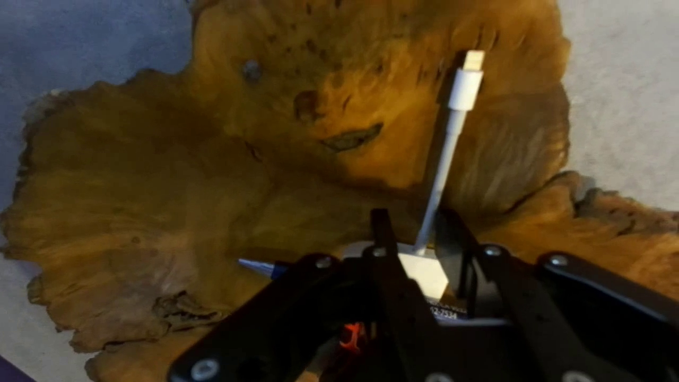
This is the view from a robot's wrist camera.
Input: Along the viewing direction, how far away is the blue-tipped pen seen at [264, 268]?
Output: roughly 17.1 cm
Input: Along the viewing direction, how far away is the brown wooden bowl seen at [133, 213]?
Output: roughly 15.6 cm
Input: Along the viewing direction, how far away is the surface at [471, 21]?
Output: roughly 12.2 cm
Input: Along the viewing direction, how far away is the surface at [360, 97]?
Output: roughly 13.6 cm
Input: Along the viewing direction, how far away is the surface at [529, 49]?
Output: roughly 12.8 cm
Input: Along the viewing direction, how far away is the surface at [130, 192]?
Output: roughly 15.3 cm
